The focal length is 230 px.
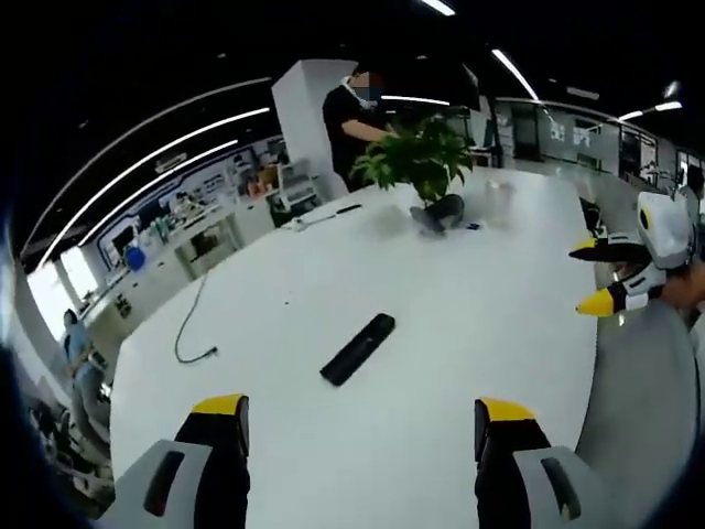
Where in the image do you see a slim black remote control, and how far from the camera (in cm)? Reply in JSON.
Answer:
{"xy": [359, 348], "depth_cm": 35.4}

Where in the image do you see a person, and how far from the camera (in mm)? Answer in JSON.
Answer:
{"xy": [353, 121], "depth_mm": 1113}

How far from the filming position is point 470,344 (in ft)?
1.06

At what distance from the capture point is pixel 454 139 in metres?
0.57

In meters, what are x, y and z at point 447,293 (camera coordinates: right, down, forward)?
(0.159, 0.020, 0.426)

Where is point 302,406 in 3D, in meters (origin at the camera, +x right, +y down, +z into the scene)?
(-0.091, 0.180, 0.300)

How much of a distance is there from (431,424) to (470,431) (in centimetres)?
5.2

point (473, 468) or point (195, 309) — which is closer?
point (473, 468)

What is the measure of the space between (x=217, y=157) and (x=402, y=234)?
15.671 feet

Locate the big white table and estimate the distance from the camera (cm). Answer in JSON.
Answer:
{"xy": [464, 332], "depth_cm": 34.6}

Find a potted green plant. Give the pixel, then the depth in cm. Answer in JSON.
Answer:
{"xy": [423, 172], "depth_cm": 60.3}

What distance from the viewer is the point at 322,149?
8.548ft

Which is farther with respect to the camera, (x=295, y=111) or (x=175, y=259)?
(x=295, y=111)

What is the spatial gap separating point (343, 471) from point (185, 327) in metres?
0.60

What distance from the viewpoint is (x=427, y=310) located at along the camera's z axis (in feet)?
1.33

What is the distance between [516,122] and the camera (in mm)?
3716

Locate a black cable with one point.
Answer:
[176,342]

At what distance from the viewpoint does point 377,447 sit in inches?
9.17

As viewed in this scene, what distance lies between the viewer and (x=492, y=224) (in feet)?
1.98

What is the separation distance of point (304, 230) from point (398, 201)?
0.41 metres

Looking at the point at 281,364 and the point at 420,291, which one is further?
the point at 420,291

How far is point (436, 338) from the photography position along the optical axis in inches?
13.78
